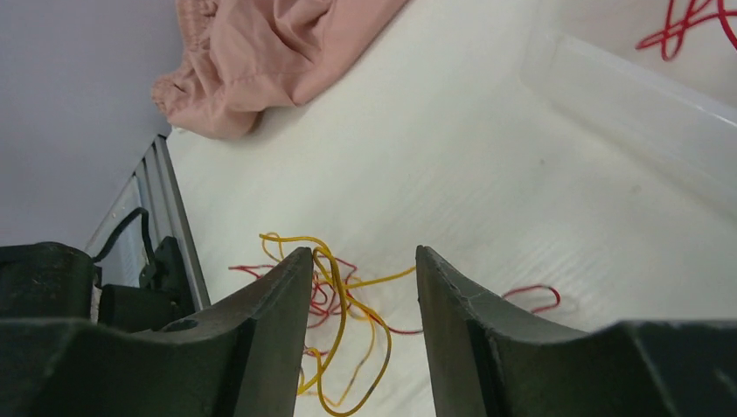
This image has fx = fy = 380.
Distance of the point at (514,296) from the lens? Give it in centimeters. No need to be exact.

18 centimeters

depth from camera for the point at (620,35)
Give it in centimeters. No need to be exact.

19 centimeters

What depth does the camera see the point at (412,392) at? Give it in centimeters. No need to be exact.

20 centimeters

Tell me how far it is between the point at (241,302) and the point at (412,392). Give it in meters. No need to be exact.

0.15 meters

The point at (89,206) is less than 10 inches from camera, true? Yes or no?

no

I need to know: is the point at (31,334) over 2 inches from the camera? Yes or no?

no

